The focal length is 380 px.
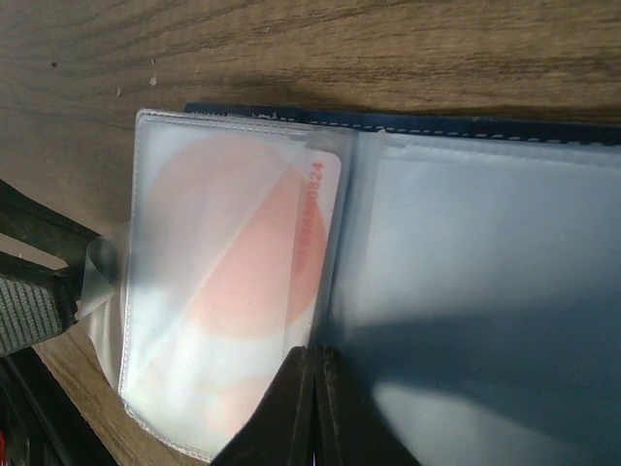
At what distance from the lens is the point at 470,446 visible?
7.2cm

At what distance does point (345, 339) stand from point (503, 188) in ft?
0.154

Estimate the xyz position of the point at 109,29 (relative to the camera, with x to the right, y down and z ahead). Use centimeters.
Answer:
(-9.7, -9.8, 18.1)

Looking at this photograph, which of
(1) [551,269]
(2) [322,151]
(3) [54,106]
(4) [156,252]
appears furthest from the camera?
(3) [54,106]

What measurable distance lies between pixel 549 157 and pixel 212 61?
112mm

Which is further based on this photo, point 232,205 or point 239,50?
point 239,50

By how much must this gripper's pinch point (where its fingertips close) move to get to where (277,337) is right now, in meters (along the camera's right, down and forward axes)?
(-0.010, -0.008, 0.001)

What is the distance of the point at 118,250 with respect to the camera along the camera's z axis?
11.4 cm

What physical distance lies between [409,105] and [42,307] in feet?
0.328

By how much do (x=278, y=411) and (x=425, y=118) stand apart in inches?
2.58

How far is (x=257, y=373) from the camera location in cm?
10.0

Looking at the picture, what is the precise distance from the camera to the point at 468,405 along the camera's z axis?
0.234ft

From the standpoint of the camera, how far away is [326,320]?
91mm

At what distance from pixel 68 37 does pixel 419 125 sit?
8.97 inches

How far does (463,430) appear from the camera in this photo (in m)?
0.072

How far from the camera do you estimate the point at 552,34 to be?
68 mm

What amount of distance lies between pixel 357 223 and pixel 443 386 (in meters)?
0.037

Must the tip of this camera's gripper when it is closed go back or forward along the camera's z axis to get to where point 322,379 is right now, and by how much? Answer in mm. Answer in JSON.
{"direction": "back", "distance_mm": 19}

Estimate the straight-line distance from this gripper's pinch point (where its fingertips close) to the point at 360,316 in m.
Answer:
0.021

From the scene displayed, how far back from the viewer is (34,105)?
26.3 centimetres

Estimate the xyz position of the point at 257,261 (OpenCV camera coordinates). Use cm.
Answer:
(-1.3, 0.7, 9.7)

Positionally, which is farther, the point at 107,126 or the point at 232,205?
the point at 107,126

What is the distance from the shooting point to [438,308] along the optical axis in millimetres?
74

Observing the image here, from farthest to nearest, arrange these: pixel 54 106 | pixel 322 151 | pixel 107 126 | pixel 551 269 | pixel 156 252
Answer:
1. pixel 54 106
2. pixel 107 126
3. pixel 156 252
4. pixel 322 151
5. pixel 551 269

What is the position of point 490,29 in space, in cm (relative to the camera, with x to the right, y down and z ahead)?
(3.6, -4.0, 7.4)

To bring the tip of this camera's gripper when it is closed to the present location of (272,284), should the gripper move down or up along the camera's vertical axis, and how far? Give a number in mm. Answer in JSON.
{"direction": "up", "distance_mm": 21}
